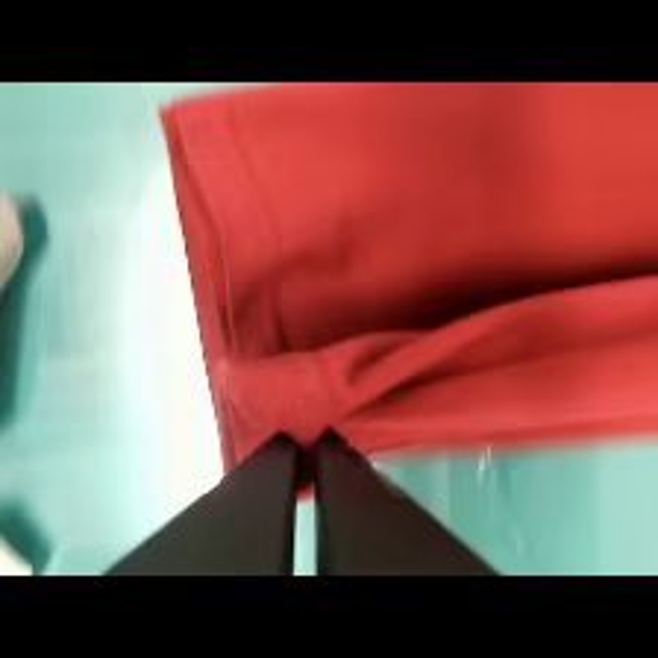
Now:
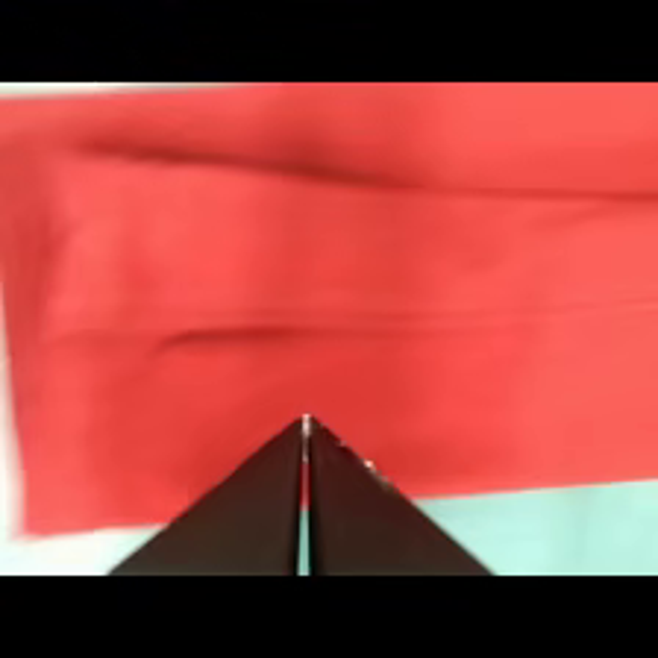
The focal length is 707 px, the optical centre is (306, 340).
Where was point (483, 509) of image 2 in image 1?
[632, 465]
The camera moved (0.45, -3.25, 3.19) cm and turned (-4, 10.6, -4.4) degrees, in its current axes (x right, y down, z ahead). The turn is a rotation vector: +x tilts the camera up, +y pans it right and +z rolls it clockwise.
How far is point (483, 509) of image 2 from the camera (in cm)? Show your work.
Same point in image 1: (632, 465)
Lens distortion: small
With the camera's turn undone = (632, 465) rotated by (4, -10.6, 4.4) degrees = (474, 426)
Parallax in y = 426 - 509 = -83 px
Pixels from centre = 426 - 340 = 86 px
Depth = (focal length × move down - pixels from centre × move ahead) / parallax = (707 × (-3.25) - 86 × 3.19) / (-83) = (-2297.75 - 274.34) / (-83) = -2572.09 / (-83) = 31.0 cm
